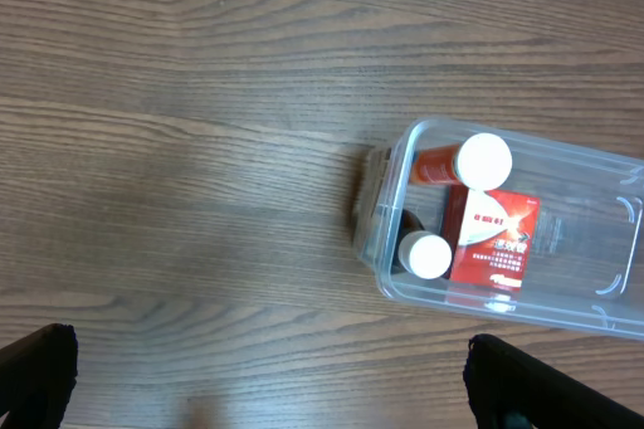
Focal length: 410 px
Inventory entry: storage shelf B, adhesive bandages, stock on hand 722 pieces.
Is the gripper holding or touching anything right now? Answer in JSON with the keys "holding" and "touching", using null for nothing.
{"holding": null, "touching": null}

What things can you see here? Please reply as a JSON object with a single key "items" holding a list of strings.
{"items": ["clear plastic container", "orange-red bottle with white cap", "dark bottle with white cap", "red and white box", "wooden surface", "black gripper fingers"]}

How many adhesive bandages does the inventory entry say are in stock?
The entry lists 722 pieces in stock.

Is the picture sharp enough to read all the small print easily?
No, the image is a little soft, so the small print is hard to read.

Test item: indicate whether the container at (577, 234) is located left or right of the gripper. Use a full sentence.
The lateral correction needed for the container at (577, 234) is to the right.

